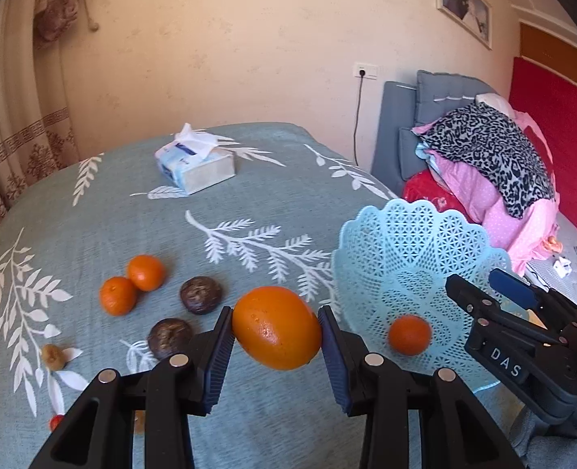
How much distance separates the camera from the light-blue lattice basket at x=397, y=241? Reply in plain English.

Maybe 10.6 in.

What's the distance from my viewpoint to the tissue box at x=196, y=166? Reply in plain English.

13.4 in from the camera.

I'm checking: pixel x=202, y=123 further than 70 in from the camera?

Nope.

